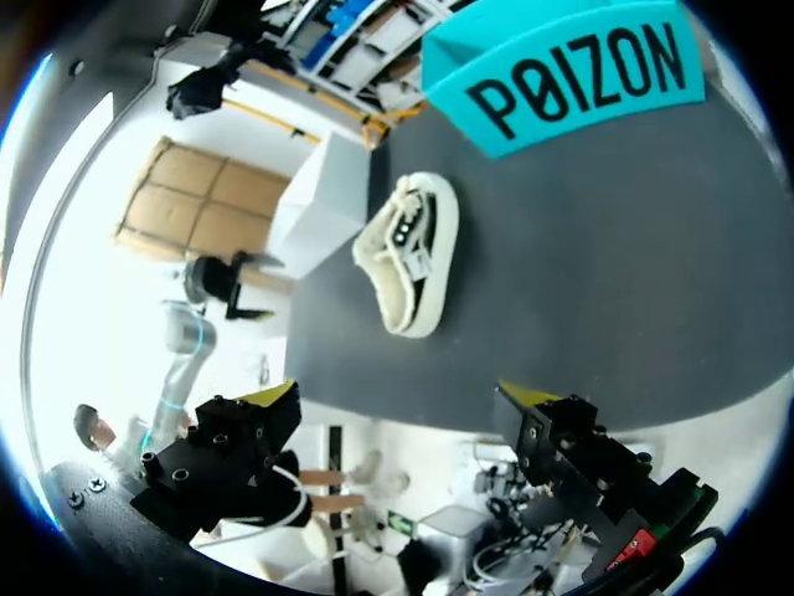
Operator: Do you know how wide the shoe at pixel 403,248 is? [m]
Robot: Maybe 0.14 meters.
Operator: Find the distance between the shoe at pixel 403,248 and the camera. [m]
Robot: 0.32 meters from the camera.
